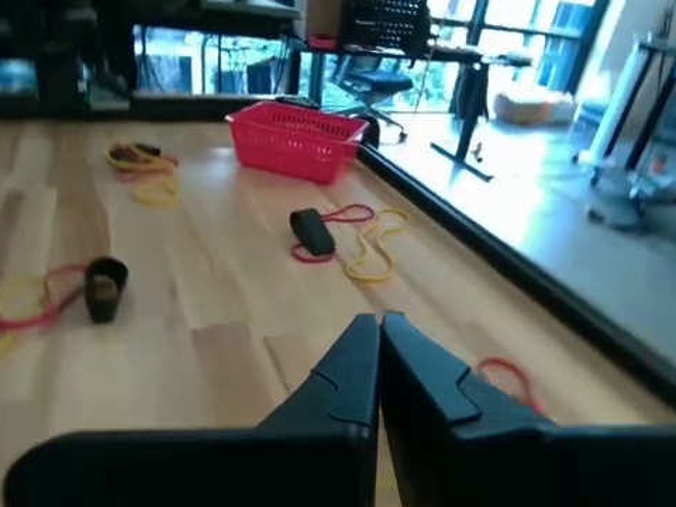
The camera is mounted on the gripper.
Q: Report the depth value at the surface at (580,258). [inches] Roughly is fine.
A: 92
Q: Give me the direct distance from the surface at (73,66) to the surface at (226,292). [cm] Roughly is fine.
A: 46
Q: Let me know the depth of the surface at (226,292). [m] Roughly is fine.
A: 0.34
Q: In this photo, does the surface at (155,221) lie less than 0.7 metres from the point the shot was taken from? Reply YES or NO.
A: YES
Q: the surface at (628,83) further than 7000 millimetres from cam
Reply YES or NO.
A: NO
